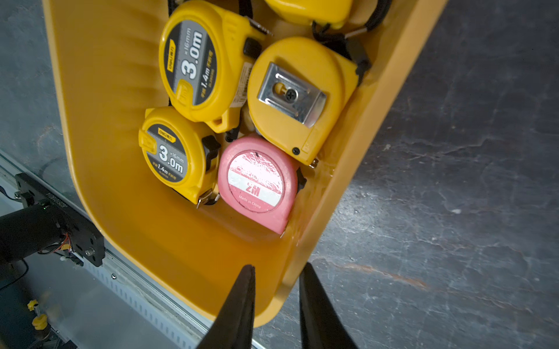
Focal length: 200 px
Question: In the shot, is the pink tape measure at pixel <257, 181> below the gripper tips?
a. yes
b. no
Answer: b

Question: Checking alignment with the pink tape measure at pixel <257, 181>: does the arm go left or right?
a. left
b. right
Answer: a

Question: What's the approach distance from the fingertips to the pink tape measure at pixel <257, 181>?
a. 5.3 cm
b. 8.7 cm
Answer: a

